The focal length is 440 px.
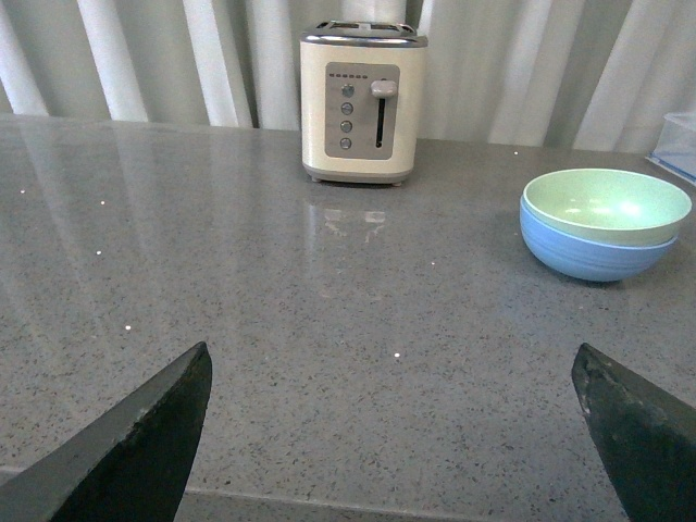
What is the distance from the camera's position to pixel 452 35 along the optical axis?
68.3 cm

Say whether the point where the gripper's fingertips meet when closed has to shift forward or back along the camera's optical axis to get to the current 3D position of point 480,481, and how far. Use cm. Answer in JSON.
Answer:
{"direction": "forward", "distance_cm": 13.3}

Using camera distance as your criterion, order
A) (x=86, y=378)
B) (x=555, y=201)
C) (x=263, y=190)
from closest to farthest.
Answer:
(x=86, y=378)
(x=555, y=201)
(x=263, y=190)

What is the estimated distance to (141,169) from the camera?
24.20 inches

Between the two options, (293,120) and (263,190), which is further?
(293,120)

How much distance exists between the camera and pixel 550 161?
711 mm

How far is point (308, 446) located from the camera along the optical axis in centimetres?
24.9

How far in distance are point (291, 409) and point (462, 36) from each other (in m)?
0.660

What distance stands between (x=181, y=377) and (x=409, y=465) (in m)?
0.193

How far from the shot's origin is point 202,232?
1.518 ft

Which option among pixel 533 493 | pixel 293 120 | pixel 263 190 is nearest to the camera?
pixel 533 493

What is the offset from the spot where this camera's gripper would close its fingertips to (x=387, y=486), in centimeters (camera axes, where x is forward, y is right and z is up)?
(12.9, 1.3, -9.6)

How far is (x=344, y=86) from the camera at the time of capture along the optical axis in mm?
507

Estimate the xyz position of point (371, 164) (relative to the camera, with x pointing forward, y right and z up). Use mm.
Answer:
(556, 30, 131)

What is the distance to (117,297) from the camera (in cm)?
36.0

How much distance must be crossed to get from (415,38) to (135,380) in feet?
1.469

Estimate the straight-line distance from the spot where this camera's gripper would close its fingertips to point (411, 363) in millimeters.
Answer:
215

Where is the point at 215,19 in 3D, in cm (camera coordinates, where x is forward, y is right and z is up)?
(69.2, -21.2, 40.0)

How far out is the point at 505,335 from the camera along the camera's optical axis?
1.105ft

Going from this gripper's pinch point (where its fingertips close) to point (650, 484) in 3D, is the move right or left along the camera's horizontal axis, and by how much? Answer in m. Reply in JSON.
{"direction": "right", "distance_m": 0.046}

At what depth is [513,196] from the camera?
0.572m

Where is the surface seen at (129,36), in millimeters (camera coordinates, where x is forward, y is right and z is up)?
(727, -368, 391)

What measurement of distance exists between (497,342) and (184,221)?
349 millimetres

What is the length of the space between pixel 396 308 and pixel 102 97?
2.442ft

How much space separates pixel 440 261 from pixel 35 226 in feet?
1.406

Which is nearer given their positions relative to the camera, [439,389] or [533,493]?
[533,493]

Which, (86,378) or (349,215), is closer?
(86,378)
